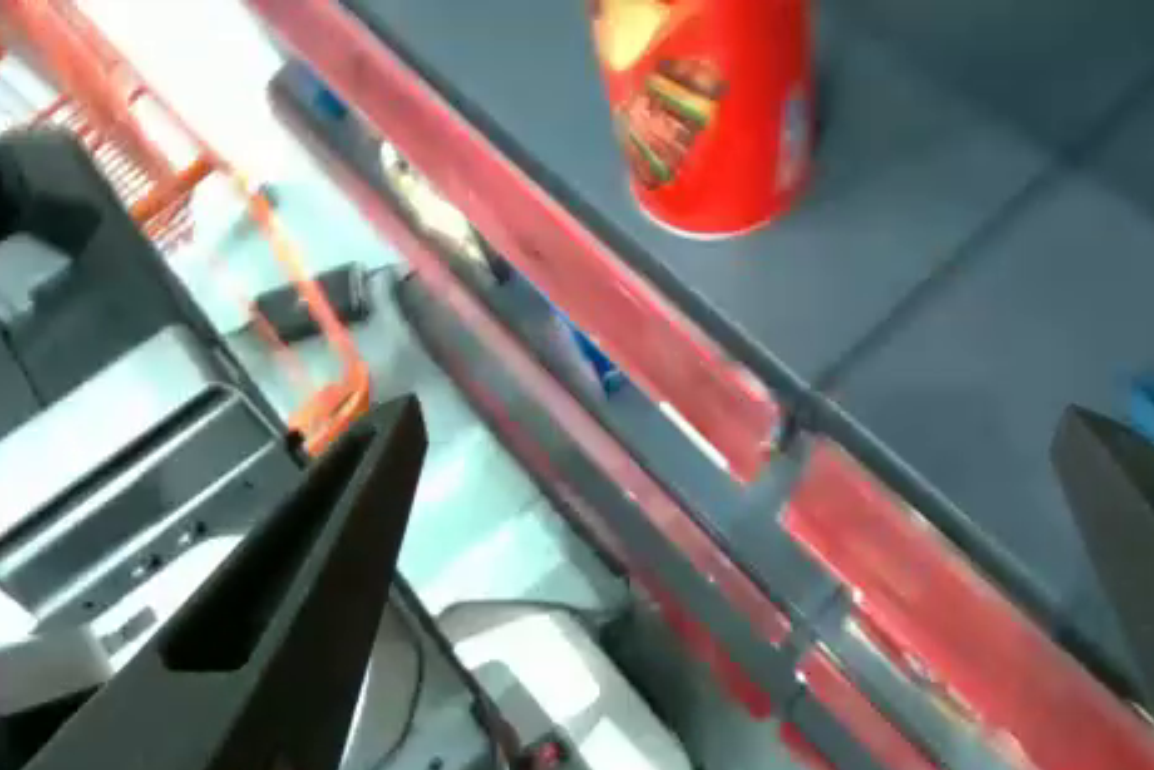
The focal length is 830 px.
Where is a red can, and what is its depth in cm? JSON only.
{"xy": [703, 58], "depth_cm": 22.4}
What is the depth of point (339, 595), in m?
0.092
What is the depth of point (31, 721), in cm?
31.7
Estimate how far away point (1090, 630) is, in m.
0.226
